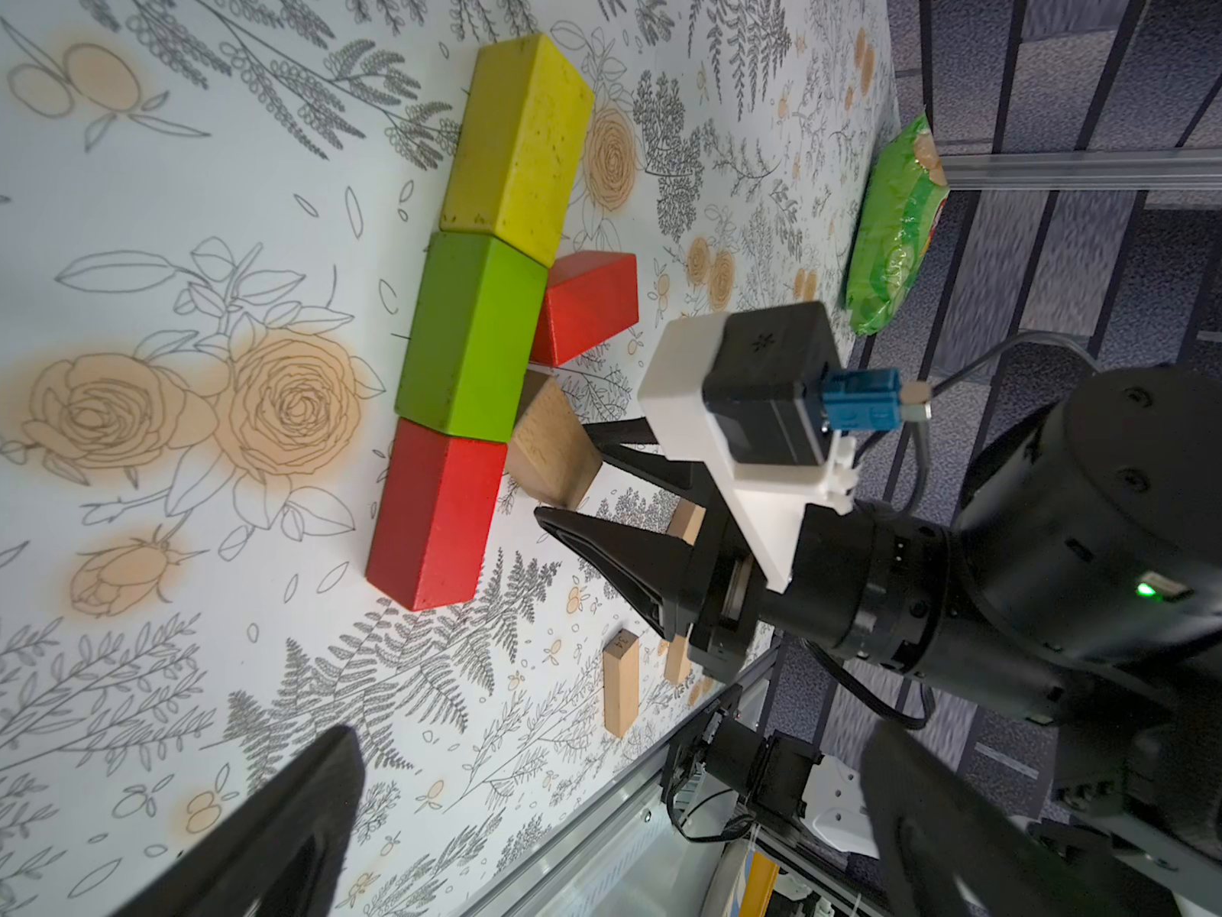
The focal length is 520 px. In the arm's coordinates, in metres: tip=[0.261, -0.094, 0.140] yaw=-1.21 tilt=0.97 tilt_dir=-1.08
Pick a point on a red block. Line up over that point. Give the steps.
Red block: at (436, 510)
Where the gripper would land: (279, 544)
Error right in the picture ≈ 0.037 m
Error up in the picture ≈ 0.004 m
Picture right, in the arm's axes = (cos(yaw), sin(yaw)) = (cos(-1.21), sin(-1.21)) = (0.353, -0.936)
Picture up, in the arm's axes = (-sin(yaw), cos(yaw)) = (0.936, 0.353)
Move = error right × picture right + error up × picture up = 0.037 × (0.353, -0.936) + 0.004 × (0.936, 0.353) = (0.017, -0.033) m
New position = tip + move = (0.261, -0.094) + (0.017, -0.033) = (0.278, -0.127) m
Length of the move = √(0.017² + (-0.033)²) = 0.037 m
Lined up before the move (within 0.02 m)? 0.037 ≥ 0.02, so no
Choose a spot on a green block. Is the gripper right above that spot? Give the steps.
Green block: at (482, 288)
Where the gripper would land: (279, 544)
Error right in the picture ≈ 0.060 m
Error up in the picture ≈ 0.069 m
Picture right, in the arm's axes = (cos(yaw), sin(yaw)) = (cos(-1.21), sin(-1.21)) = (0.353, -0.936)
Picture up, in the arm's axes = (-sin(yaw), cos(yaw)) = (0.936, 0.353)
Move = error right × picture right + error up × picture up = 0.060 × (0.353, -0.936) + 0.069 × (0.936, 0.353) = (0.086, -0.032) m
New position = tip + move = (0.261, -0.094) + (0.086, -0.032) = (0.347, -0.126) m
Length of the move = √(0.086² + (-0.032)²) = 0.092 m
Lined up (within 0.02 m)? 0.092 ≥ 0.02, so no
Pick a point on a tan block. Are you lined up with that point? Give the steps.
Tan block: at (553, 463)
Where the gripper would land: (279, 544)
Error right in the picture ≈ 0.093 m
Error up in the picture ≈ 0.002 m
Picture right, in the arm's axes = (cos(yaw), sin(yaw)) = (cos(-1.21), sin(-1.21)) = (0.353, -0.936)
Picture up, in the arm's axes = (-sin(yaw), cos(yaw)) = (0.936, 0.353)
Move = error right × picture right + error up × picture up = 0.093 × (0.353, -0.936) + 0.002 × (0.936, 0.353) = (0.035, -0.086) m
New position = tip + move = (0.261, -0.094) + (0.035, -0.086) = (0.296, -0.180) m
Length of the move = √(0.035² + (-0.086)²) = 0.093 m
Lined up (within 0.02 m)? 0.093 ≥ 0.02, so no
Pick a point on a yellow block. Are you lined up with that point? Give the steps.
Yellow block: at (517, 157)
Where the gripper would land: (279, 544)
Error right in the picture ≈ 0.076 m
Error up in the picture ≈ 0.105 m
Picture right, in the arm's axes = (cos(yaw), sin(yaw)) = (cos(-1.21), sin(-1.21)) = (0.353, -0.936)
Picture up, in the arm's axes = (-sin(yaw), cos(yaw)) = (0.936, 0.353)
Move = error right × picture right + error up × picture up = 0.076 × (0.353, -0.936) + 0.105 × (0.936, 0.353) = (0.125, -0.034) m
New position = tip + move = (0.261, -0.094) + (0.125, -0.034) = (0.386, -0.128) m
Length of the move = √(0.125² + (-0.034)²) = 0.130 m
Lined up (within 0.02 m)? 0.130 ≥ 0.02, so no
